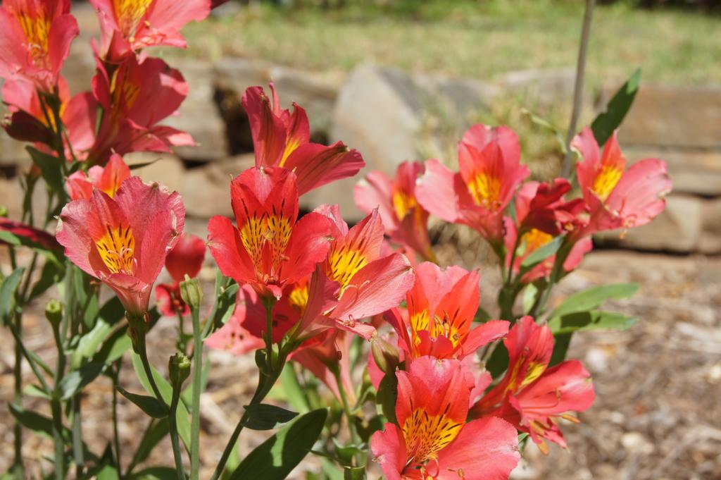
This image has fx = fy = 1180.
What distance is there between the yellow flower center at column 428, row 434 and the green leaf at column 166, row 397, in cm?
13.7 cm

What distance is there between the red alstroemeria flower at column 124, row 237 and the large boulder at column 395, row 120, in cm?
133.9 cm

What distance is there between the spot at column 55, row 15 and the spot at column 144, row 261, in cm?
15.4 cm

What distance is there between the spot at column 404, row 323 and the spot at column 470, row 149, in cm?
13.0 cm

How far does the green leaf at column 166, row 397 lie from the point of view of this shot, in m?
0.589 m

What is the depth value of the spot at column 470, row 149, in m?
0.640 m

